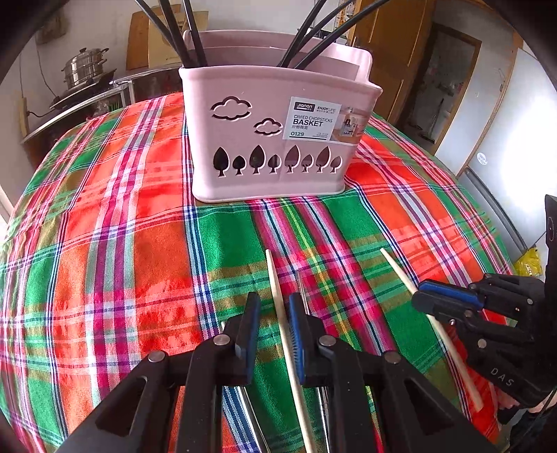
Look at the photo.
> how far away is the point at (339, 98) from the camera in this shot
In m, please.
0.119m
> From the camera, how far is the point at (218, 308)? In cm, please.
12.1cm
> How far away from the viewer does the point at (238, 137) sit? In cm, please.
13.4cm
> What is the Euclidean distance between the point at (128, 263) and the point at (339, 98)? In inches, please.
7.4in
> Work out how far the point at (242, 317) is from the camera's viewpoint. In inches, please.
3.7in
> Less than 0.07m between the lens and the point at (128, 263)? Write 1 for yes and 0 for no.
0
